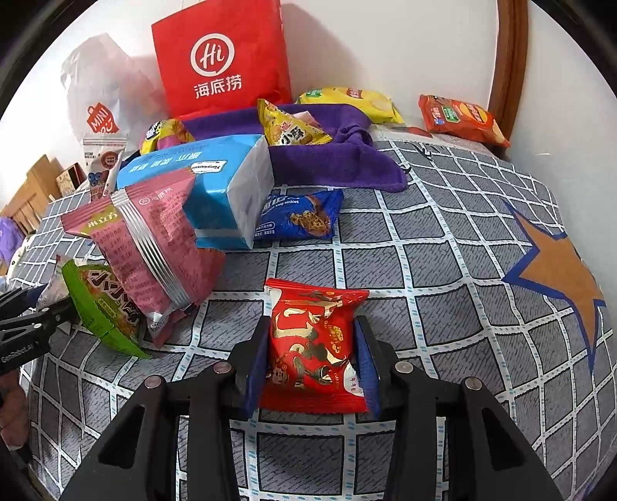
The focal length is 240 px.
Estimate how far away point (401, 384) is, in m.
0.067
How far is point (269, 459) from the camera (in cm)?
7.6
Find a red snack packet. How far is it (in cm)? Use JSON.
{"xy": [311, 374], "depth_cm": 8.9}
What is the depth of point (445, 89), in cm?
35.0
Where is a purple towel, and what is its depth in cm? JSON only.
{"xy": [348, 162], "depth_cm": 19.2}
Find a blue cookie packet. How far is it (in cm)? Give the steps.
Position in the image: (307, 216)
Edges: (261, 215), (338, 214)
Size in pixels = sqrt((338 - 261)**2 + (215 - 214)**2) = 77 px
Physical size ~ 5.5 cm
Distance = focal length * physical size / size in pixels = 240 * 5.5 / 77 = 17.1 cm
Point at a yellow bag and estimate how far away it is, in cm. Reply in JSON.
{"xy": [380, 108], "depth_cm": 32.8}
